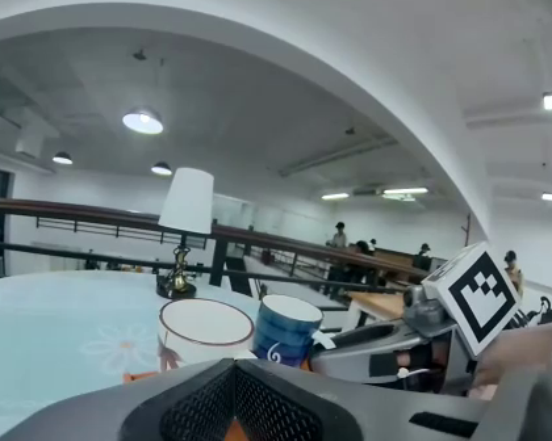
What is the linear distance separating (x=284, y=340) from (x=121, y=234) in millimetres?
6007

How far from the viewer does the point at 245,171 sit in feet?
17.619

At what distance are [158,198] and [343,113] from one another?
15.105ft

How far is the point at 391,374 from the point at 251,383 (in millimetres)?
126

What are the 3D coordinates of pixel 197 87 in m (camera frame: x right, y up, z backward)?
(-1.114, 2.182, -2.824)

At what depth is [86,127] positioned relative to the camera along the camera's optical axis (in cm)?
311.0

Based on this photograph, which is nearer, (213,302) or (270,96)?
(213,302)

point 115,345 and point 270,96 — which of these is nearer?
point 115,345

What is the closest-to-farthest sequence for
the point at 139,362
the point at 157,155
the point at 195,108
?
the point at 139,362, the point at 195,108, the point at 157,155

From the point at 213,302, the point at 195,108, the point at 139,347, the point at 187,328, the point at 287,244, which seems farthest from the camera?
the point at 195,108

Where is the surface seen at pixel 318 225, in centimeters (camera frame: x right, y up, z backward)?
(138.0, -13.1, -658.6)

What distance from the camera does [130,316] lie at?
1.033 ft

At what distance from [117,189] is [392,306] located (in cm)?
585.3

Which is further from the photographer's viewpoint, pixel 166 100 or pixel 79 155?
pixel 79 155

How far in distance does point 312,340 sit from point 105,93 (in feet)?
14.209

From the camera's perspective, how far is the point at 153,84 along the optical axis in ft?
8.370

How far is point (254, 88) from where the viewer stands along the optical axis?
2931mm

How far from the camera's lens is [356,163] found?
4.752 m

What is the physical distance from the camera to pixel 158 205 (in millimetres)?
4732

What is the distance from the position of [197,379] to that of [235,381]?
2.6cm

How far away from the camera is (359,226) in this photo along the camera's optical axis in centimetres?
606.1

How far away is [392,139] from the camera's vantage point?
11.699 ft

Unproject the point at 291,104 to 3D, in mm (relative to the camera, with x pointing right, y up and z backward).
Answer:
(305, 1935, -3259)
